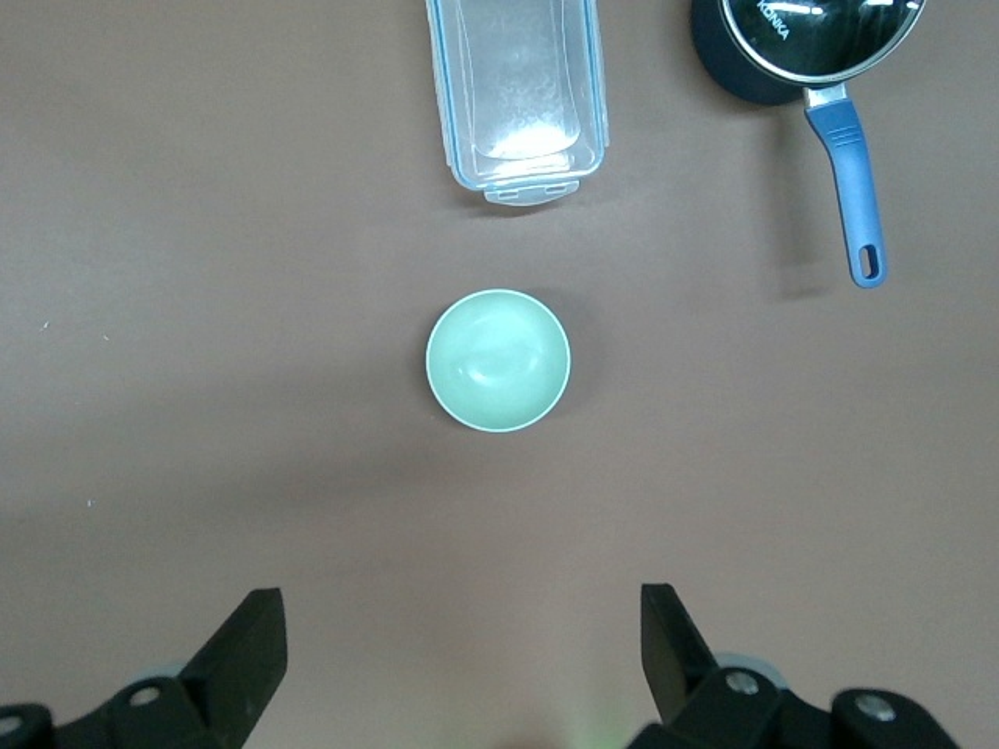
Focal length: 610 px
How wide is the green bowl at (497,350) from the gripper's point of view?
14.1 cm.

